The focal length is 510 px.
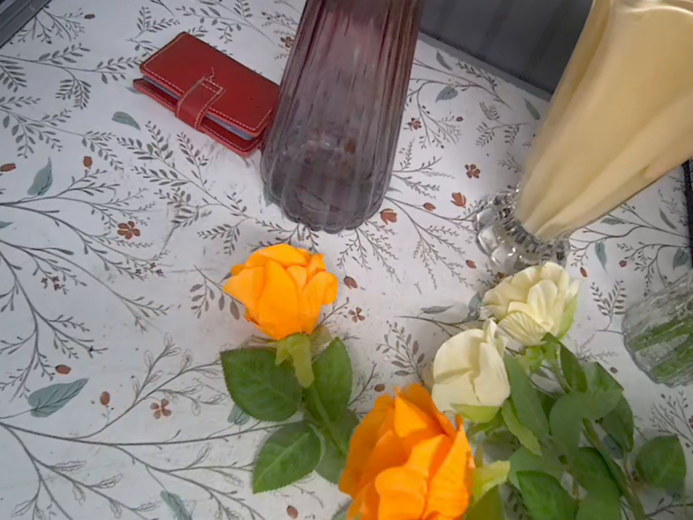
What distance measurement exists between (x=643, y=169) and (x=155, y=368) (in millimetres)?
333

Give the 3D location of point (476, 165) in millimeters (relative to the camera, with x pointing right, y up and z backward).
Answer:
(126, 82, -495)

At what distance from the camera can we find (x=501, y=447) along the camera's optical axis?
0.351 meters

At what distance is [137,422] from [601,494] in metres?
0.303

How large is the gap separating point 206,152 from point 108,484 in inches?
9.64

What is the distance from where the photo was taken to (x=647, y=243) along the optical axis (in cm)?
49.7

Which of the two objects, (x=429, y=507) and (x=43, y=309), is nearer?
(x=429, y=507)

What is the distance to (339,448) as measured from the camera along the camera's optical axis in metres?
0.315

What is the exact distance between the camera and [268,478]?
0.306 meters

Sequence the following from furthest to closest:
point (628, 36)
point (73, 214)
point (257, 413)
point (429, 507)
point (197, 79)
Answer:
1. point (197, 79)
2. point (73, 214)
3. point (257, 413)
4. point (628, 36)
5. point (429, 507)

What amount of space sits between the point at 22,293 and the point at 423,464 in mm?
274

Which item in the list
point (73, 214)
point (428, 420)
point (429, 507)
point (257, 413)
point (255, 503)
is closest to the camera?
point (429, 507)

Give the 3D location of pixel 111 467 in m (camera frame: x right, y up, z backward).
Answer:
(-0.136, -0.114, -0.295)

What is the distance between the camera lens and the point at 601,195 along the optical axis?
352 mm

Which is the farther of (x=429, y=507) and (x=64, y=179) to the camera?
(x=64, y=179)

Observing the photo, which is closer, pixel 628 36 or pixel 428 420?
pixel 428 420

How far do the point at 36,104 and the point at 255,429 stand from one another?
28.9 cm

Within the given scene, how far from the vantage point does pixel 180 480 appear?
299 millimetres

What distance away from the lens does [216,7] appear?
51.9 centimetres

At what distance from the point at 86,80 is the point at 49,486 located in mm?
297

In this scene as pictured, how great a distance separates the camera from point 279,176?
15.14 inches

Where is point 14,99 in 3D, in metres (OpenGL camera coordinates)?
(-0.248, 0.110, -0.413)

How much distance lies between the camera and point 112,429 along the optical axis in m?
0.306
